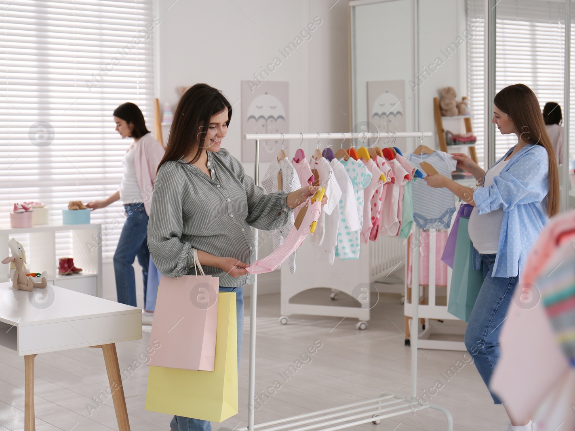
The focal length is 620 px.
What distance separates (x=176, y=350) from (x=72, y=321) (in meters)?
0.37

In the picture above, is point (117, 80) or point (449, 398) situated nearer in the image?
point (449, 398)

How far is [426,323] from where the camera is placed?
4122mm

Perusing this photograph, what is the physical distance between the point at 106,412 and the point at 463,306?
1644mm

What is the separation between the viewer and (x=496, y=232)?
2275mm

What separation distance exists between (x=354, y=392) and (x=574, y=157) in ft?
6.40

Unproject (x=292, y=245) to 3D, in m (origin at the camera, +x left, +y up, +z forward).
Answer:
(-0.02, -0.10, 2.03)

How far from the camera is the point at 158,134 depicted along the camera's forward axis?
16.1 feet

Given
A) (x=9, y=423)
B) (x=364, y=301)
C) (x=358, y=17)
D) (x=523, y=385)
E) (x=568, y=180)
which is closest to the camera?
(x=523, y=385)

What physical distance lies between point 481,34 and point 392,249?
1806 mm

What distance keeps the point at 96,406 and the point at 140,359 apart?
69 centimetres

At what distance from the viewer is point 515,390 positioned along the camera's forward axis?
27.9 inches

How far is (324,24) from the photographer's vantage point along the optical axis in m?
5.62

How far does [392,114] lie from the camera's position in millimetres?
5016

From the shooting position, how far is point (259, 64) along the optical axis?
535 centimetres

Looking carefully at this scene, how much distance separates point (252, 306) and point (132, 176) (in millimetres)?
2263

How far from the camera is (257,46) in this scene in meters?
5.34

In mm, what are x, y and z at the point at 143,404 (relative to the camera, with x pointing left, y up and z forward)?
(675, -885, 2893)

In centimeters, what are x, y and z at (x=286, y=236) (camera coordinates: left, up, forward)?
(0, -8, 237)

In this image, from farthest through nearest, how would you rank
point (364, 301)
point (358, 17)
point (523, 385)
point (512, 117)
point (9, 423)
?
point (358, 17) → point (364, 301) → point (9, 423) → point (512, 117) → point (523, 385)

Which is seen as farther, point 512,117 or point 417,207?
point 417,207

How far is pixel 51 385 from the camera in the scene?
3.14 m
